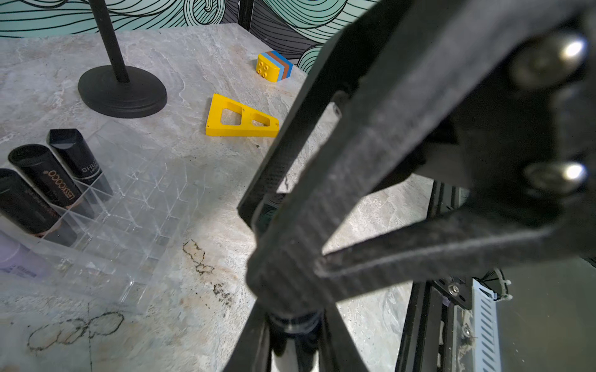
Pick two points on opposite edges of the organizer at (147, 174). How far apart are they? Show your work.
True size: about 19.3 cm
Edge pixels: (59, 288), (142, 135)
Size in the image = sqrt((142 - 59)^2 + (288 - 135)^2) = 174 px
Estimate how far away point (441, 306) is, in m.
0.308
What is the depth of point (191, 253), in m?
0.237
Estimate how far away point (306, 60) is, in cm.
65.5
